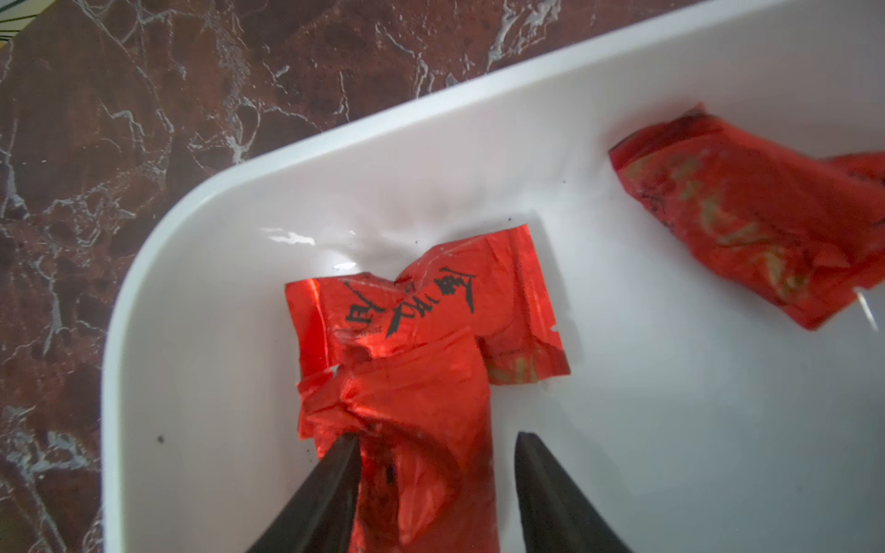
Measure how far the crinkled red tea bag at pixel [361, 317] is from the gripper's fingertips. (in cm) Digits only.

4.6

